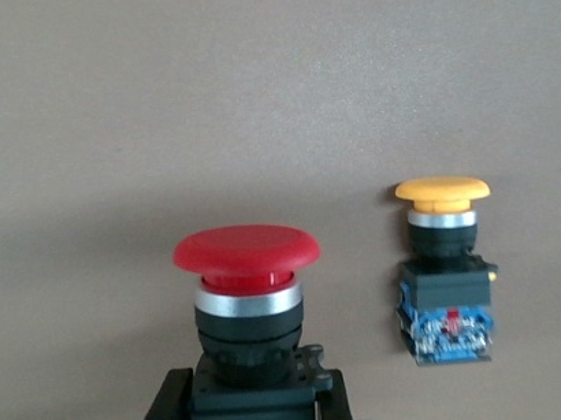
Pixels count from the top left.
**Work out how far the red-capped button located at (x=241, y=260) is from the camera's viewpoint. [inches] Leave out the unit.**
5.1

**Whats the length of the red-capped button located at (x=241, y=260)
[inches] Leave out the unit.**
1.4

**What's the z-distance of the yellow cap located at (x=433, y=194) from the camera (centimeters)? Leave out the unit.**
21.8

